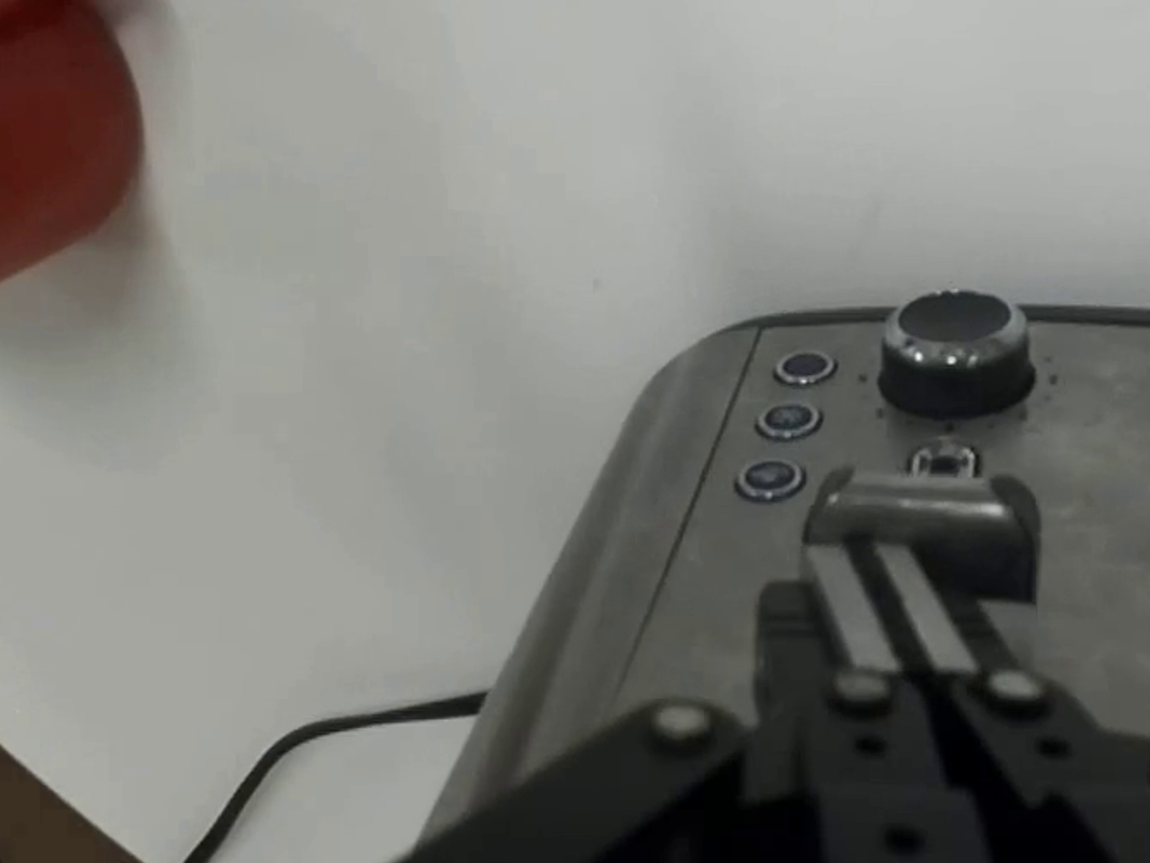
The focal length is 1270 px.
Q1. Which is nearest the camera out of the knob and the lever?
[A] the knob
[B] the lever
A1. B

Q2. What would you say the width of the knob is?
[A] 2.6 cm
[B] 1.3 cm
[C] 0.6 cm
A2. A

